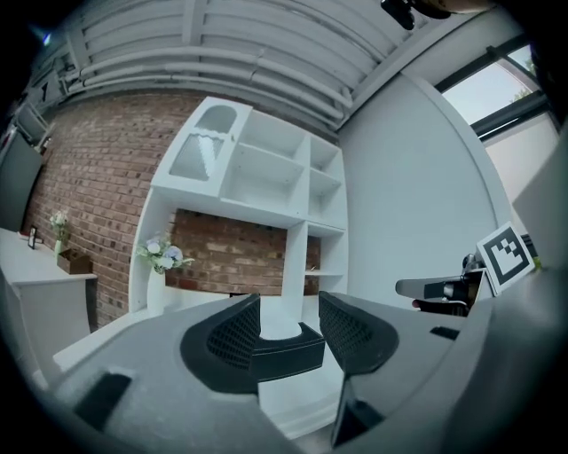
Query: Estimate depth: the spot seen at column 286, row 348. Roughly is fine.
Result: 250 mm.
Query: How far are the point at column 352, row 157 and the point at column 256, row 155 from each other? Roughly is fine.
Result: 1055 mm.
Query: Say how far the point at column 245, row 227 is from the spot seen at column 286, row 348. Roughly is fine.
Result: 677 mm.
Query: What depth does the camera see the point at column 352, row 157 at? Roughly is fine.
Result: 1199 mm.
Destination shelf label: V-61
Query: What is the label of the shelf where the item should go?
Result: V-61
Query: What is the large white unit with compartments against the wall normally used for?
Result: Storing and displaying things
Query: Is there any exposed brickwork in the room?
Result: Yes, there is.
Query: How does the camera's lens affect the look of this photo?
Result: It is a wide fisheye view, with curved lines and dark corners.
